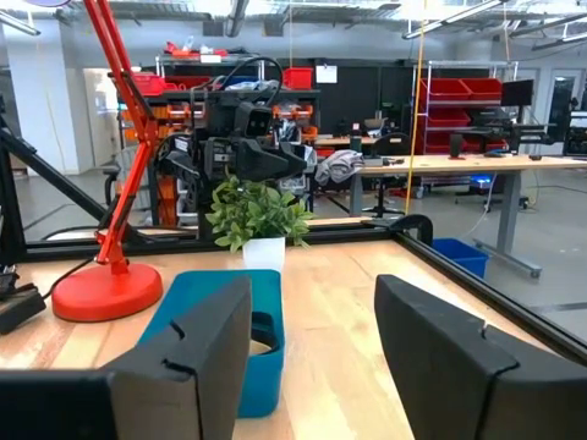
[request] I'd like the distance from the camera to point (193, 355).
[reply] 0.062 m.
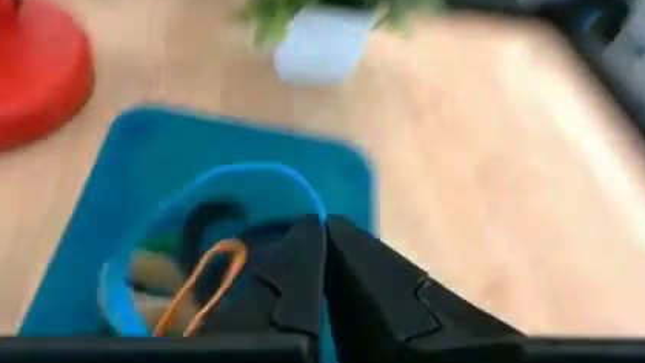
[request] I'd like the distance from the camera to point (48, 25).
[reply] 0.317 m.
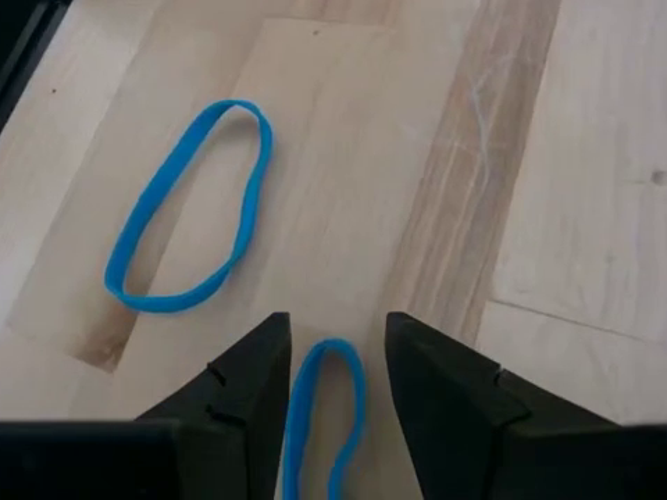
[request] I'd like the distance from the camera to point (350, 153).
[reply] 0.139 m.
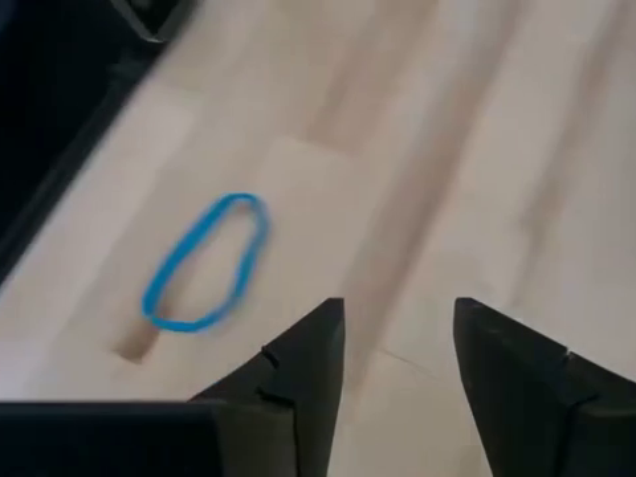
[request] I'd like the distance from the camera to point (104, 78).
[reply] 0.268 m.
